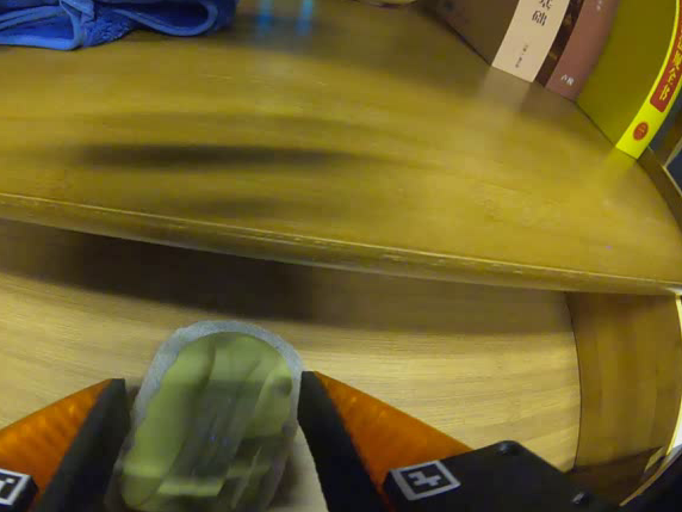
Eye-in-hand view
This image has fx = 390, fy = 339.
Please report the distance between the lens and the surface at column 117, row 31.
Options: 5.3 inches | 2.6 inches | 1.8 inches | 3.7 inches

5.3 inches

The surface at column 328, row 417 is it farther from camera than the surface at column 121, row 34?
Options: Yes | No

No

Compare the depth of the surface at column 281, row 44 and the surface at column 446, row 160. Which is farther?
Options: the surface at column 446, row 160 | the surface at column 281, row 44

the surface at column 281, row 44

